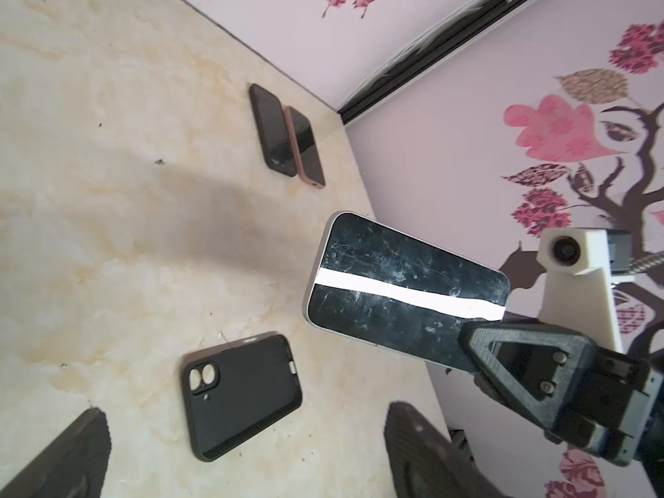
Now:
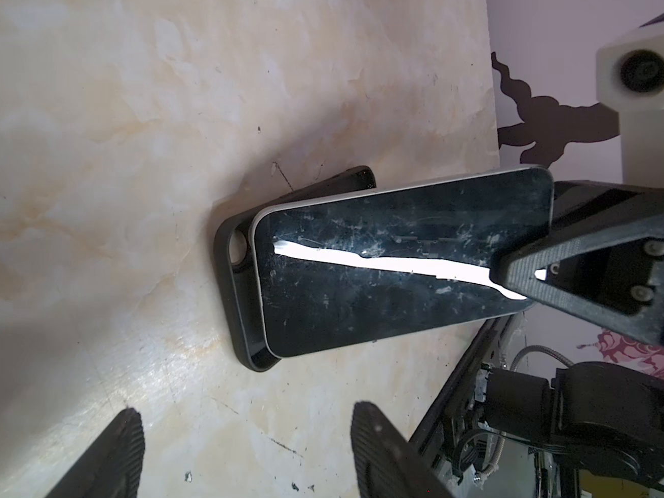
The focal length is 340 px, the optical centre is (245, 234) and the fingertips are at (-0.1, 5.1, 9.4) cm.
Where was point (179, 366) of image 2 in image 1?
[156, 448]
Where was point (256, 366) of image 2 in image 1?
[205, 458]
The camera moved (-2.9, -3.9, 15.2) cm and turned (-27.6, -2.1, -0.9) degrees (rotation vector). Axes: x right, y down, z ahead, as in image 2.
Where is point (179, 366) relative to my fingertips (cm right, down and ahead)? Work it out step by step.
Match in image 1: (156, 448)
Lens distortion: small, but non-square pixels can throw off triangulation
Depth ≈ 14.6 cm
Right of the camera ≈ -2.8 cm
Down from the camera ≈ 5.3 cm
Offset = (right, down, depth) - fingertips = (-2.8, 5.3, 14.6) - (-0.1, 5.1, 9.4) = (-2.7, 0.2, 5.2) cm
Is that point where the fingertips would close? no
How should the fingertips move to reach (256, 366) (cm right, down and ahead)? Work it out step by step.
Match in image 1: (205, 458)
Lens distortion: small, but non-square pixels can throw off triangulation
Depth ≈ 16.7 cm
Right of the camera ≈ 0.5 cm
Down from the camera ≈ 6.1 cm
Offset = (right, down, depth) - fingertips = (0.5, 6.1, 16.7) - (-0.1, 5.1, 9.4) = (0.6, 1.0, 7.3) cm
Is that point where the fingertips would close? no
